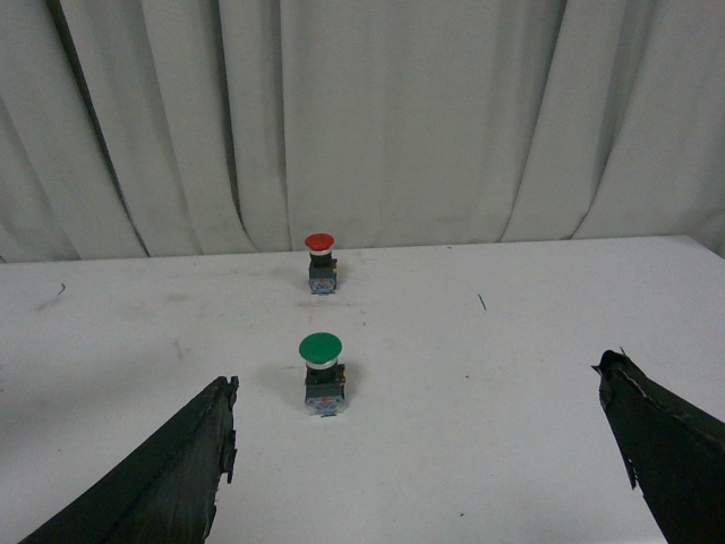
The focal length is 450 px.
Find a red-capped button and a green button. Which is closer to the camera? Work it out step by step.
Red-capped button: at (318, 243), depth ~ 57.6 cm
Green button: at (321, 348), depth ~ 39.5 cm
Compare the depths: 39.5 < 57.6
Closer: green button
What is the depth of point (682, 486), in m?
0.08
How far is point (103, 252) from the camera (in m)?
0.70
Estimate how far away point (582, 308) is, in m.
0.56
